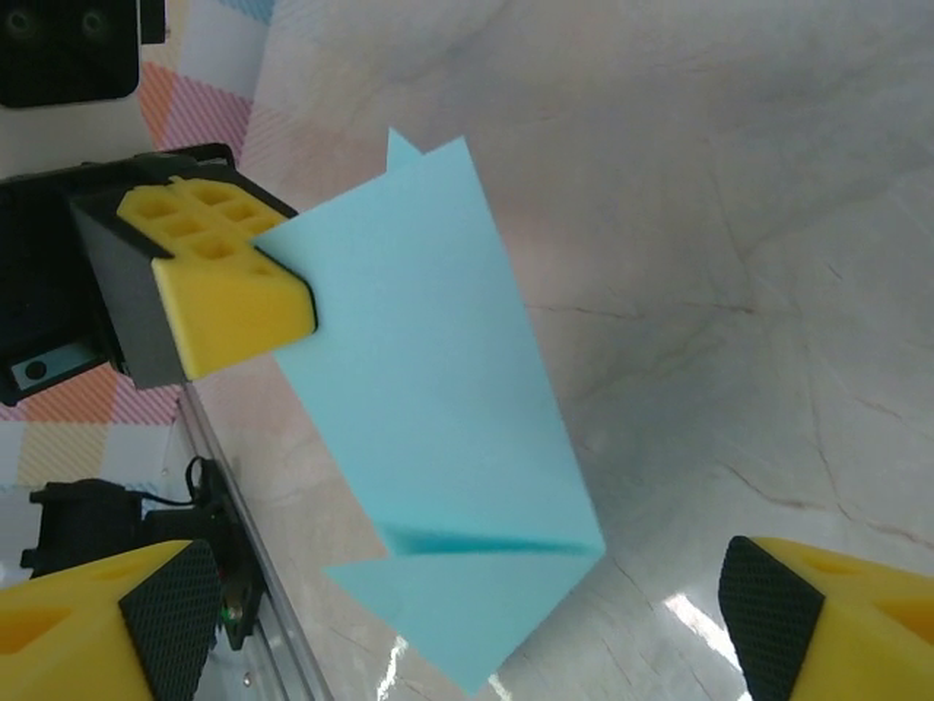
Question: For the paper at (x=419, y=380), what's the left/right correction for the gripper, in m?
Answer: 0.012 left

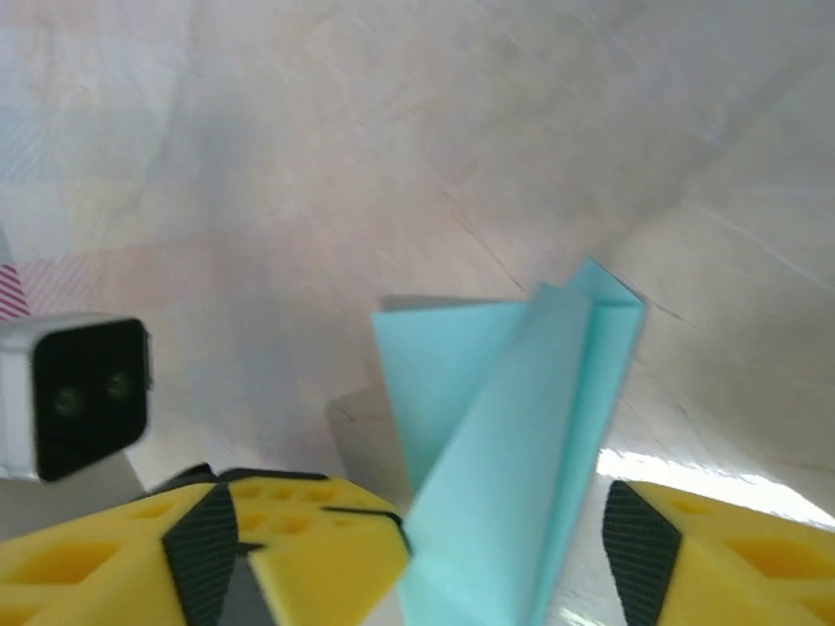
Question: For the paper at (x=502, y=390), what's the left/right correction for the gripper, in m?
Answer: 0.020 right

